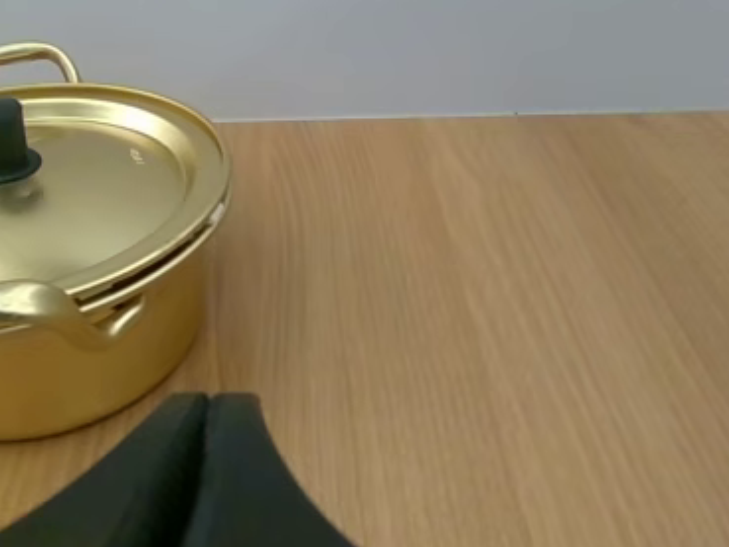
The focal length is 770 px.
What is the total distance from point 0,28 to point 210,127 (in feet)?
0.733

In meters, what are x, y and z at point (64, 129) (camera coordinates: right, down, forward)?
(-0.124, -0.060, 0.305)

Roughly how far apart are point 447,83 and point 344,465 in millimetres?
287

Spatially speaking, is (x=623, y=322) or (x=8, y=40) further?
(x=8, y=40)

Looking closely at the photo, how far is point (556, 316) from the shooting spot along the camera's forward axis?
13.06 inches

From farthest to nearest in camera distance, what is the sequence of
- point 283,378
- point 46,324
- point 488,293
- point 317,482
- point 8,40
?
point 8,40 > point 488,293 > point 283,378 > point 317,482 > point 46,324

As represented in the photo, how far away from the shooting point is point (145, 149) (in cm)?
29.8

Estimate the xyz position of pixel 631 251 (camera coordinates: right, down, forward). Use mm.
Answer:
(123, -11, 370)

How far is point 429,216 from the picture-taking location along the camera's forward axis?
392mm

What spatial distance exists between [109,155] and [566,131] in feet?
0.931

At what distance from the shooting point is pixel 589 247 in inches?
14.59

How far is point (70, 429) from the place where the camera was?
0.274 metres

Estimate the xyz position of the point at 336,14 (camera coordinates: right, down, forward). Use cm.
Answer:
(-1.6, -15.2, 44.4)

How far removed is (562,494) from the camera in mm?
260

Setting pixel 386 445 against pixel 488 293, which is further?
pixel 488 293

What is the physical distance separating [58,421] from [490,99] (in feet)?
1.100

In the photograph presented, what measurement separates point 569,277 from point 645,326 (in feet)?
0.133

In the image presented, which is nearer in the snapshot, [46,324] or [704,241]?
[46,324]

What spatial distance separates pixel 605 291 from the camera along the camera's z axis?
1.135 feet

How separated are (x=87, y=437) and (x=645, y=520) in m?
0.190

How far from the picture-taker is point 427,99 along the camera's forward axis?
19.13 inches

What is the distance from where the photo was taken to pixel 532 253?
0.367 metres

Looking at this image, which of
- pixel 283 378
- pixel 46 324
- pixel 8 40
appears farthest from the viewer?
pixel 8 40
